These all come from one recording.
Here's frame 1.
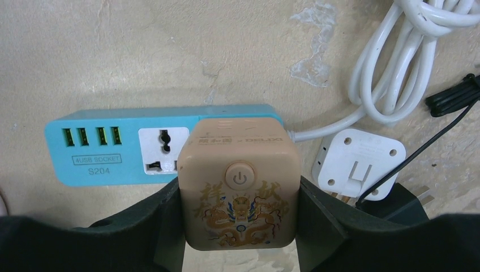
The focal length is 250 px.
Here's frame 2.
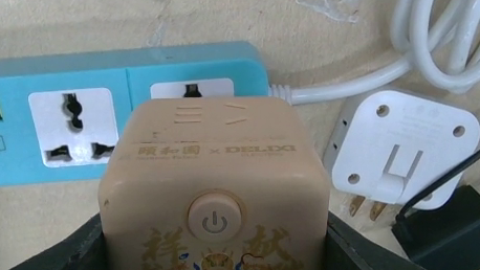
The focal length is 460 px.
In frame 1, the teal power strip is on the left.
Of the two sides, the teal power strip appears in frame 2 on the left.
